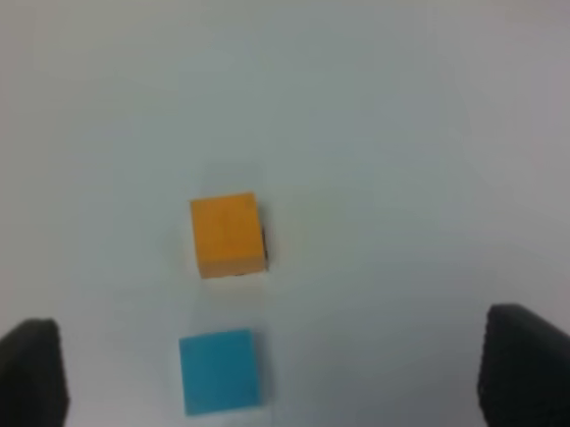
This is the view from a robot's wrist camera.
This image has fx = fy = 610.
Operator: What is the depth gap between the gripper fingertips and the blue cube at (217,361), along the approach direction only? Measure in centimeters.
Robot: Approx. 17.5 cm.
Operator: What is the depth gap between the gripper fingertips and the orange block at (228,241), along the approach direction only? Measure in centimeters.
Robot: Approx. 22.3 cm.
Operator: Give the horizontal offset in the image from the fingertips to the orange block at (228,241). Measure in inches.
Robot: That's 0.4 in left.
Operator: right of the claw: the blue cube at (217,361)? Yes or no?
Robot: No
